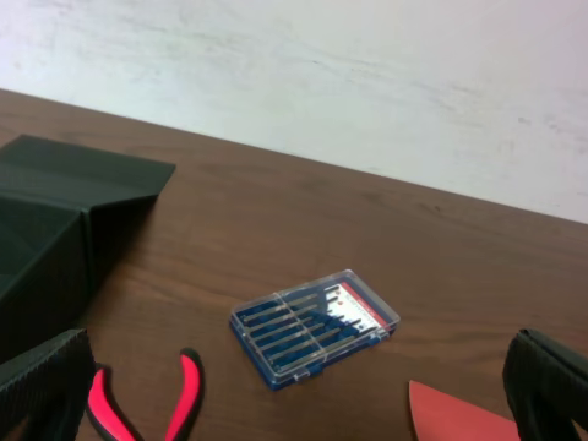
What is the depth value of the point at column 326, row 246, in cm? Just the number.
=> 43.1
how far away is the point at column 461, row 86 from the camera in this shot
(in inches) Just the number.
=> 20.8
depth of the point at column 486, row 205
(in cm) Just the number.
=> 60.6
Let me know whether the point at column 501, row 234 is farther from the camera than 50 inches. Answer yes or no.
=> No.
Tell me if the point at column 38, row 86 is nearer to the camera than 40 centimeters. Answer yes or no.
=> No.
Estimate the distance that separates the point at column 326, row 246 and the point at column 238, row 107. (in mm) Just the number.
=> 265
